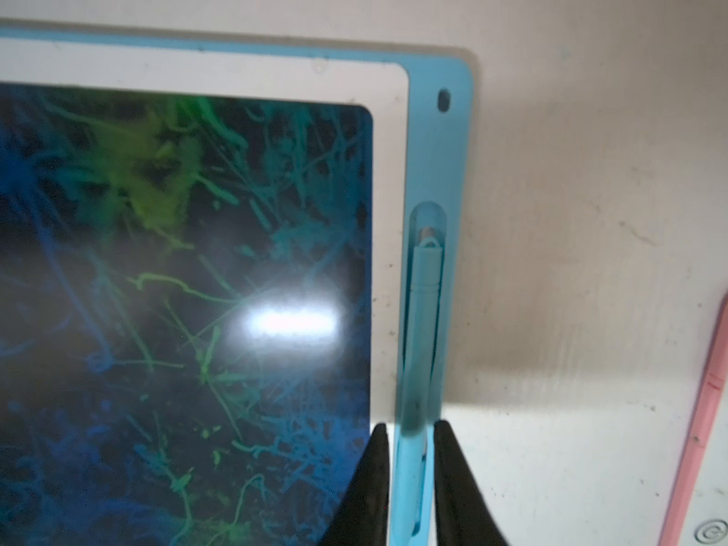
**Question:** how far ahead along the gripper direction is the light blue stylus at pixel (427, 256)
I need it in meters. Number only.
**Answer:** 0.020

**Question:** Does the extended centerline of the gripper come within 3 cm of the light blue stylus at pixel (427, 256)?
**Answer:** no

